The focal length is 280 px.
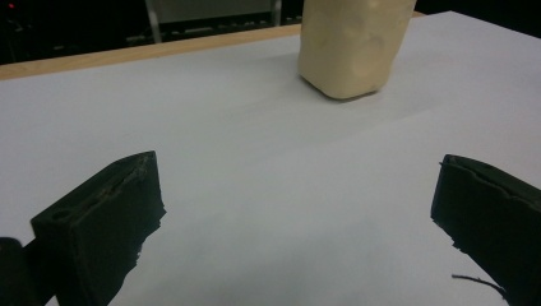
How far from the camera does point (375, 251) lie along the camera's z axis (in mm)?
170

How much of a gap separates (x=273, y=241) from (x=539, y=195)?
0.131 meters

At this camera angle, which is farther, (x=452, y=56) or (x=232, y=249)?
(x=452, y=56)

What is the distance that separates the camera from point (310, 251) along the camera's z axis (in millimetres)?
168

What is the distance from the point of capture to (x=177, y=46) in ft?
1.407

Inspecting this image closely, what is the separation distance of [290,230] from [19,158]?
21.2 cm

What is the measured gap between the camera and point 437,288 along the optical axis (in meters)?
0.155

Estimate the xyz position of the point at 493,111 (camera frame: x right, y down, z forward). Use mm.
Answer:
(243, -45, 298)

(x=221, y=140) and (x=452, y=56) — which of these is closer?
(x=221, y=140)

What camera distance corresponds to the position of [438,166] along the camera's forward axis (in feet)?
0.751

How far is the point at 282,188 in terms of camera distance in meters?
0.203

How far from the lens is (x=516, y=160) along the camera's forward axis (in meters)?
0.241

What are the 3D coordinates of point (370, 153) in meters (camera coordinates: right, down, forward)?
(0.087, 0.001, 0.237)

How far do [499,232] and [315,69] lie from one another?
0.811 ft

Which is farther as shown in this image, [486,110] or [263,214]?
[486,110]

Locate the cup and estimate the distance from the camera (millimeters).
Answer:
(351, 45), 248 millimeters

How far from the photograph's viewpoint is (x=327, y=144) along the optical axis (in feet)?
0.796

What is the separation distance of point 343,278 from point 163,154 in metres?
0.159
